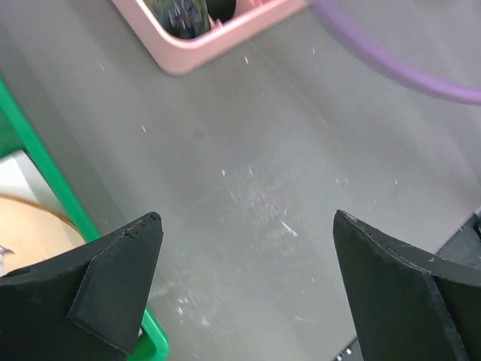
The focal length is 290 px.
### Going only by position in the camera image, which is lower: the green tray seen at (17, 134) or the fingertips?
the fingertips

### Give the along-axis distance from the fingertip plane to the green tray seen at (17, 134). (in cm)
12.3

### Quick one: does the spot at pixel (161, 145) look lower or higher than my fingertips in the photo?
higher

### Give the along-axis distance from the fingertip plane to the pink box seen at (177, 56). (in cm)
21.0

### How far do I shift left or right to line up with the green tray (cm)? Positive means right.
-21.3

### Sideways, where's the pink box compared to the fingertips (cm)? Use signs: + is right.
-7.2

